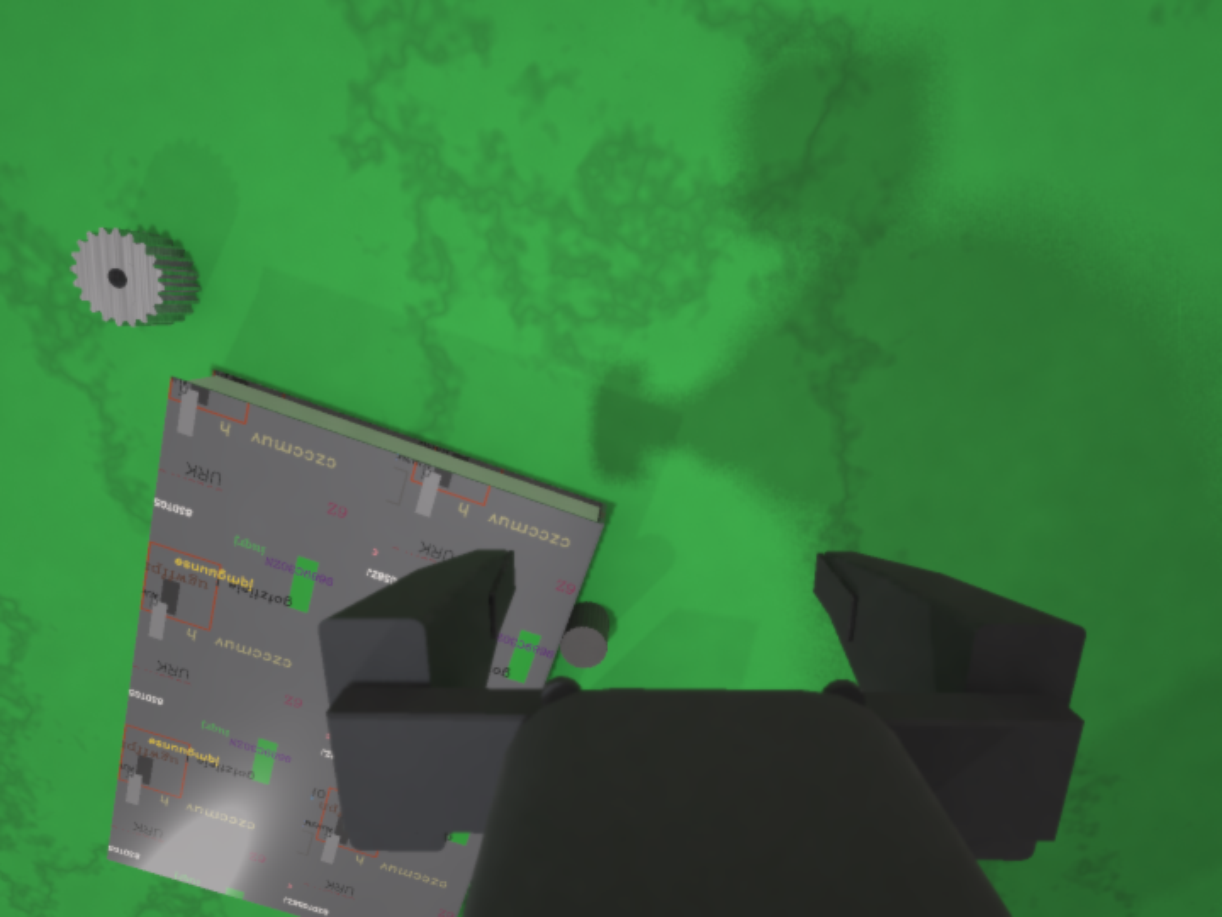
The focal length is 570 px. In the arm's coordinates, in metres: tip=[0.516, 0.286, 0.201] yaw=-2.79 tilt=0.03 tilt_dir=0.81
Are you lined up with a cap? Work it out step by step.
Cap: pixel (586, 635)
Going straight down, the gripper lands at: (651, 452)
Offset right in the image ~ -0.026 m
Offset up in the image ~ -0.073 m
Image right, in the arm's axes = (cos(yaw), sin(yaw)) = (cos(-2.79), sin(-2.79)) = (-0.939, -0.344)
Image up, in the arm's axes = (-sin(yaw), cos(yaw)) = (0.344, -0.939)
Move = offset right * image right + offset up * image up = -0.026 * (-0.939, -0.344) + (-0.073) * (0.344, -0.939) = (-0.001, 0.077) m
Goal = tip + move = (0.516, 0.286) + (-0.001, 0.077) = (0.515, 0.363) m
Length of the move = sqrt((-0.001)**2 + 0.077**2) = 0.077 m
Lined up (within 0.02 m)? 0.077 >= 0.02, so no
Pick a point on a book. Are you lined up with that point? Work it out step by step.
Book: pixel (245, 646)
Going straight down, the gripper lands at: (651, 452)
Offset right in the image ~ -0.168 m
Offset up in the image ~ -0.079 m
Image right, in the arm's axes = (cos(yaw), sin(yaw)) = (cos(-2.79), sin(-2.79)) = (-0.939, -0.344)
Image up, in the arm's axes = (-sin(yaw), cos(yaw)) = (0.344, -0.939)
Move = offset right * image right + offset up * image up = -0.168 * (-0.939, -0.344) + (-0.079) * (0.344, -0.939) = (0.131, 0.132) m
Goal = tip + move = (0.516, 0.286) + (0.131, 0.132) = (0.647, 0.418) m
Length of the move = sqrt(0.131**2 + 0.132**2) = 0.186 m
Lined up (within 0.02 m)? 0.186 >= 0.02, so no
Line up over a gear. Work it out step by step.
Gear: pixel (134, 277)
Going straight down, the gripper lands at: (651, 452)
Offset right in the image ~ -0.185 m
Offset up in the image ~ 0.067 m
Image right, in the arm's axes = (cos(yaw), sin(yaw)) = (cos(-2.79), sin(-2.79)) = (-0.939, -0.344)
Image up, in the arm's axes = (-sin(yaw), cos(yaw)) = (0.344, -0.939)
Move = offset right * image right + offset up * image up = -0.185 * (-0.939, -0.344) + 0.067 * (0.344, -0.939) = (0.197, 0.001) m
Goal = tip + move = (0.516, 0.286) + (0.197, 0.001) = (0.713, 0.287) m
Length of the move = sqrt(0.197**2 + 0.001**2) = 0.197 m
Lined up to begin with (within 0.02 m)? 0.197 >= 0.02, so no
